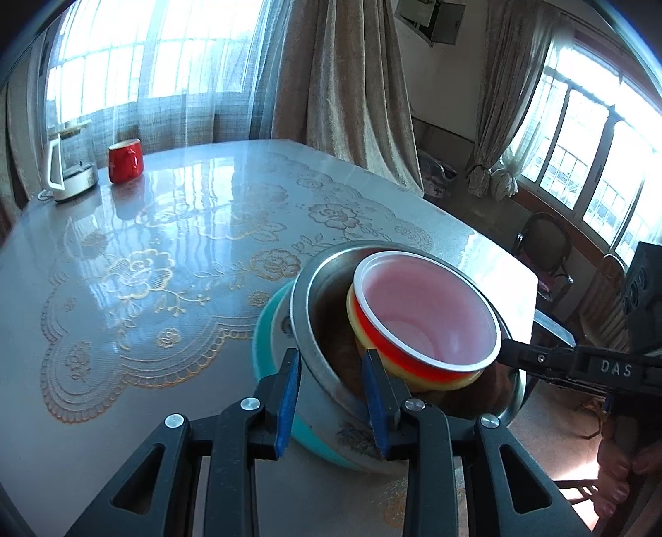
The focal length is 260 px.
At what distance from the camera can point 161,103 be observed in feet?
2.02

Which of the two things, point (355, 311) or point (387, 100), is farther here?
point (387, 100)

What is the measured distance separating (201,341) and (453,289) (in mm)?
212

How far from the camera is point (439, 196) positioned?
78.41 inches

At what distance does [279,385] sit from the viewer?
88 mm

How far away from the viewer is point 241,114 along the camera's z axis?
884 mm

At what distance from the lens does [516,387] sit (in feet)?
0.41

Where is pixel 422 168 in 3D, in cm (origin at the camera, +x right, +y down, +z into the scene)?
(83.2, -106.3, 196.8)

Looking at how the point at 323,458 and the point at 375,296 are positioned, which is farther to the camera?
the point at 375,296

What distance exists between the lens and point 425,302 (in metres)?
0.20

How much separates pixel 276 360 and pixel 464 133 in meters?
2.35

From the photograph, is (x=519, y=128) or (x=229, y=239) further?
(x=519, y=128)

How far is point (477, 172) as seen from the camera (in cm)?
161.3

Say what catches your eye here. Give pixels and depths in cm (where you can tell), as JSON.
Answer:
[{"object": "red mug", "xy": [123, 165]}, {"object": "teal bowl", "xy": [265, 330]}, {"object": "steel bowl", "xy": [308, 313], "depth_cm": 13.2}, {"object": "yellow bowl", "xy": [355, 322], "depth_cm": 13.9}, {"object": "white kettle", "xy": [66, 169]}, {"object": "chair", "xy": [542, 244], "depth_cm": 138.0}]

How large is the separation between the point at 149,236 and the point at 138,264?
6.1 cm

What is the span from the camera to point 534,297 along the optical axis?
369mm

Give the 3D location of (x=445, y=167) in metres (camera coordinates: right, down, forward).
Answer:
(1.009, -1.038, 1.842)

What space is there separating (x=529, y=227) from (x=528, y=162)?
21.35 inches
